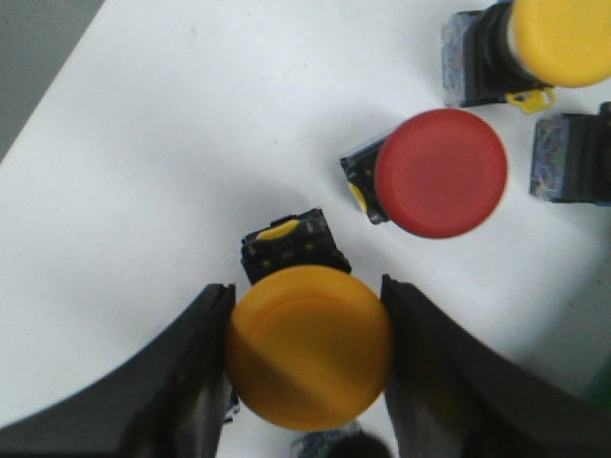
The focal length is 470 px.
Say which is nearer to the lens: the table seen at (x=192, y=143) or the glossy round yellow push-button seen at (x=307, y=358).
The glossy round yellow push-button
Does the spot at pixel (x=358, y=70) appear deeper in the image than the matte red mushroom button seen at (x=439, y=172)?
Yes
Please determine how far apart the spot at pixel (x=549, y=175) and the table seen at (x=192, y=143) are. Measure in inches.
About 6.0in
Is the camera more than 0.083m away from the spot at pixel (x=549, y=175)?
Yes
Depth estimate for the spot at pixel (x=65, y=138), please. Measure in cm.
About 19.7cm
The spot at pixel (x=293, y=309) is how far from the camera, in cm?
About 10.7cm
